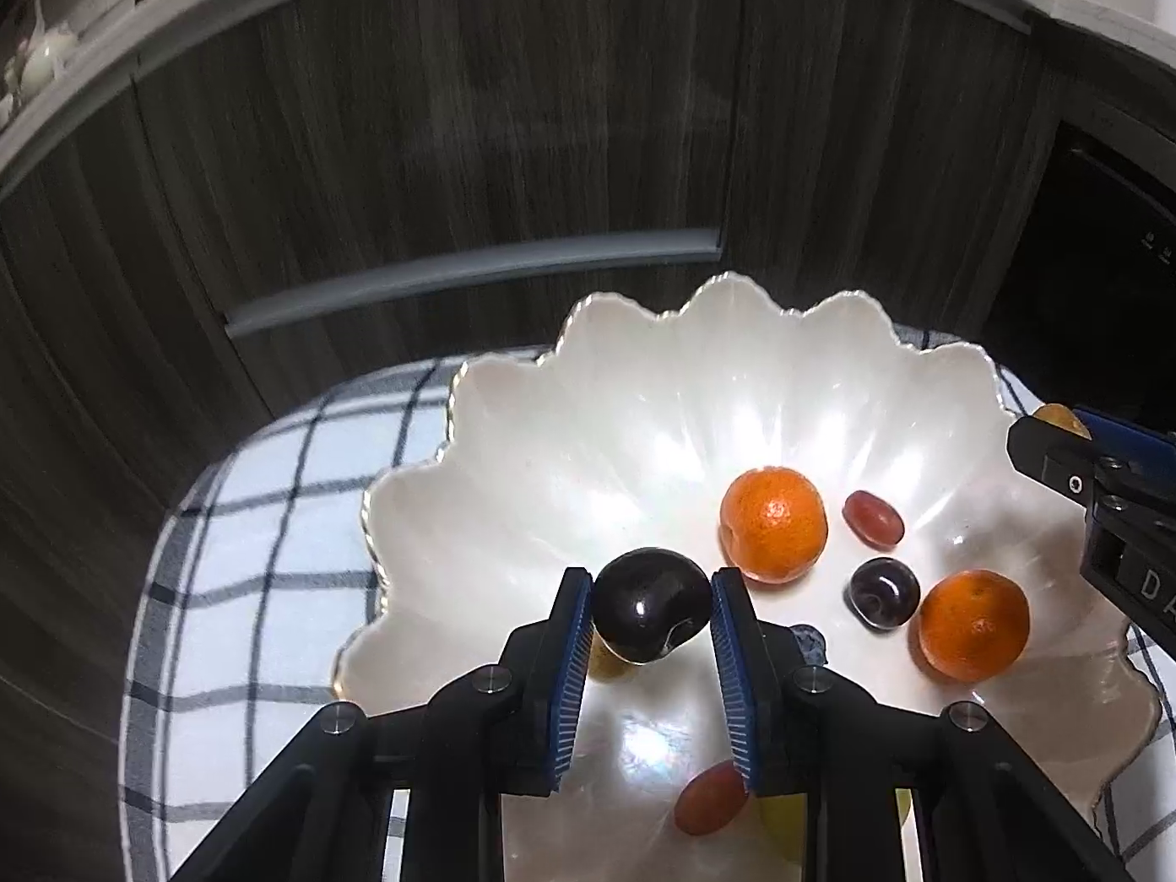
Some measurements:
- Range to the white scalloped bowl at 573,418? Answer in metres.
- ~0.215 m
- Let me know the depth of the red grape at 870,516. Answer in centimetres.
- ~20.6 cm
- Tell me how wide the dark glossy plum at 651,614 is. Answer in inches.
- ~1.1 in
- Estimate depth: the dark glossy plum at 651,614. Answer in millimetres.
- ~110 mm
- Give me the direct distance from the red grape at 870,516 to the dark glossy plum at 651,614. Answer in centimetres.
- ~13.5 cm
